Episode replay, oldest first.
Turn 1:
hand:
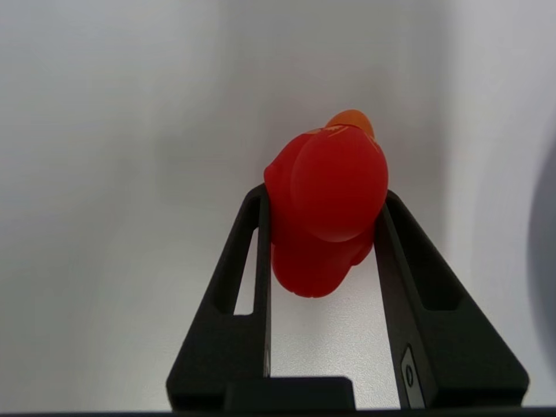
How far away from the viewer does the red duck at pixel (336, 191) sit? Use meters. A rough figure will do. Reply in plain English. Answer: The photo places the red duck at pixel (336, 191) at a depth of 0.10 m.
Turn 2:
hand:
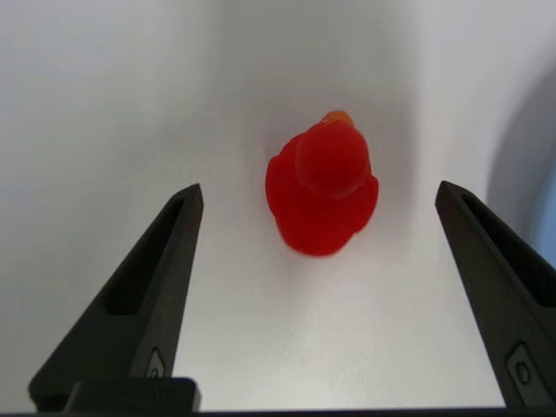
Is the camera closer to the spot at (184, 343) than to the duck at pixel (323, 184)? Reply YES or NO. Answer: NO
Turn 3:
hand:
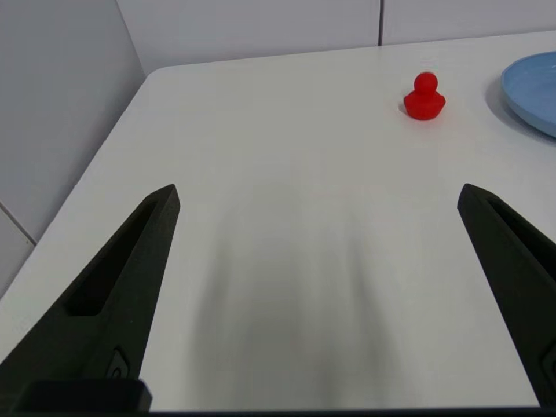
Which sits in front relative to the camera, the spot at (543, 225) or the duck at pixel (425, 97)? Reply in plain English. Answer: For the spot at (543, 225) versus the duck at pixel (425, 97), closer to the camera is the spot at (543, 225).
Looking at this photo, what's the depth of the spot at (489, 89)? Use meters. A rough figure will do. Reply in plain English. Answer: The spot at (489, 89) lies at roughly 0.45 m from the camera.
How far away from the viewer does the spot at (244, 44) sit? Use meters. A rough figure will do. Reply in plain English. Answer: The scene depth at the spot at (244, 44) is 0.60 m.
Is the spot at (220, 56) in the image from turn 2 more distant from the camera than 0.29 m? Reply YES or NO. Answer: NO
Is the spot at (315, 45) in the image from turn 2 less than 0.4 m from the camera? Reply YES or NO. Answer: YES
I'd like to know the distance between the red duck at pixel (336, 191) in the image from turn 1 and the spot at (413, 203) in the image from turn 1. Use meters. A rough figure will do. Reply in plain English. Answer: Straight-line distance, the red duck at pixel (336, 191) in the image from turn 1 to the spot at (413, 203) in the image from turn 1: 0.06 m.
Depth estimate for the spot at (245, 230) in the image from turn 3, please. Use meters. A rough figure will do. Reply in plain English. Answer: Measured from the camera, the spot at (245, 230) in the image from turn 3 is 0.33 m away.
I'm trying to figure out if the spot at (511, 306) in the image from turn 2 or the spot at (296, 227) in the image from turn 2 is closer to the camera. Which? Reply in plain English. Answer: Measured from the camera, the closer of the spot at (511, 306) in the image from turn 2 and the spot at (296, 227) in the image from turn 2 is the spot at (511, 306) in the image from turn 2.
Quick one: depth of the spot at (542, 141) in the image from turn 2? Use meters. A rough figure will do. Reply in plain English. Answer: The camera sees the spot at (542, 141) in the image from turn 2 at a depth of 0.17 m.
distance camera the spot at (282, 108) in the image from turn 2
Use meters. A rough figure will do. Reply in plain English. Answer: The range from the camera to the spot at (282, 108) in the image from turn 2 is 0.17 m.
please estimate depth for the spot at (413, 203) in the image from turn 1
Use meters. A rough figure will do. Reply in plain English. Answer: The estimated depth of the spot at (413, 203) in the image from turn 1 from the camera is 0.14 m.
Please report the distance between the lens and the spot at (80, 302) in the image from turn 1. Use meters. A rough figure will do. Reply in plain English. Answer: In camera coordinates, the spot at (80, 302) in the image from turn 1 has a depth of 0.15 m.
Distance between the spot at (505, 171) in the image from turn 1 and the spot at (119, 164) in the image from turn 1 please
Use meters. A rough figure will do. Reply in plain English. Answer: In the real scene, the spot at (505, 171) in the image from turn 1 and the spot at (119, 164) in the image from turn 1 are separated by 0.15 m, point to point.
